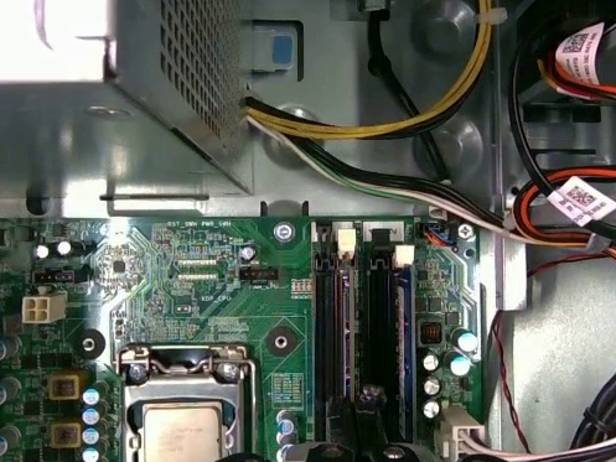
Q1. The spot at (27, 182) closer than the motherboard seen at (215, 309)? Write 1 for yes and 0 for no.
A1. 1

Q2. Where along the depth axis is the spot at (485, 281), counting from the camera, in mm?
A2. It's 206 mm away.

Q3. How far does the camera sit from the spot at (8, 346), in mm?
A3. It's about 194 mm away.

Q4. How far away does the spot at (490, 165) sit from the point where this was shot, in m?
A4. Estimated at 0.206 m.

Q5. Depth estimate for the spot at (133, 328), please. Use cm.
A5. The camera is 19.5 cm from the spot at (133, 328).

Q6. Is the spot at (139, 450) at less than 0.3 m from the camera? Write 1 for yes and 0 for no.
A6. 1

